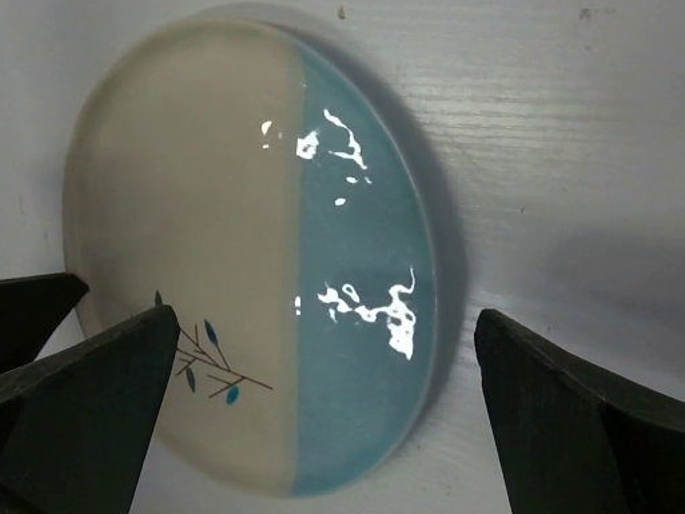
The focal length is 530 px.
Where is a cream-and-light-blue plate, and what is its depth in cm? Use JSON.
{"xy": [242, 194], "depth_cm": 21.1}
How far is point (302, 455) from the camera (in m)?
0.23
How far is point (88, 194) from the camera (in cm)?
26.0
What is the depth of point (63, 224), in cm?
27.7
